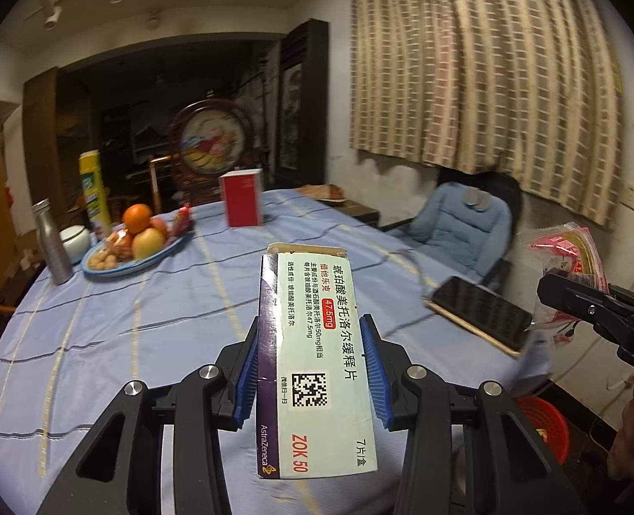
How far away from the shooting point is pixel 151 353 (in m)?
0.276

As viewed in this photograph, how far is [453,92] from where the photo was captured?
794mm

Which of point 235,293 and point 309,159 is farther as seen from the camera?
point 309,159

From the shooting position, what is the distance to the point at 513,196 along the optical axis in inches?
31.25

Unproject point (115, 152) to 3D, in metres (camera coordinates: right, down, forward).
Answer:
(-3.498, -1.819, 3.265)

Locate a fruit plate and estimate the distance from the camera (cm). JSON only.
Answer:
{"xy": [130, 248], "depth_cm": 48.8}

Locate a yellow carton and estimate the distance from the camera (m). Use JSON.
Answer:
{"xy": [95, 193], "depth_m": 0.531}

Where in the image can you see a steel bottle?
(53,248)

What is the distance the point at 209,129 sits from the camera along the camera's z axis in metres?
0.629

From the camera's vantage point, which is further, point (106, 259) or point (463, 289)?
point (106, 259)

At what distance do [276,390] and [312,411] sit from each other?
1.6 cm

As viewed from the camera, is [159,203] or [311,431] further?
[159,203]

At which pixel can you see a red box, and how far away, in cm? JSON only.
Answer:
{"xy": [242, 197], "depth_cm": 63.1}

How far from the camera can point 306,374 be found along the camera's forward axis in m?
0.092

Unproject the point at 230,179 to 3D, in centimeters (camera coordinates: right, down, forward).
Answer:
(-21.7, -19.6, 60.8)

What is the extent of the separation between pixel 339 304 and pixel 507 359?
28.6 centimetres

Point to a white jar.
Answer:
[75,240]

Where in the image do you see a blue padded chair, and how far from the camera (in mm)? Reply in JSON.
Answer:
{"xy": [457, 227], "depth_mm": 1006}

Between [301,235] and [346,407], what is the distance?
1.744 ft

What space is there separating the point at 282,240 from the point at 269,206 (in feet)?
0.892

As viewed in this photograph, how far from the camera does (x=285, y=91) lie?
1846 millimetres

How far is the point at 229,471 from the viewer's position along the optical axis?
152 millimetres

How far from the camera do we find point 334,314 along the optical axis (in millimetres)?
109
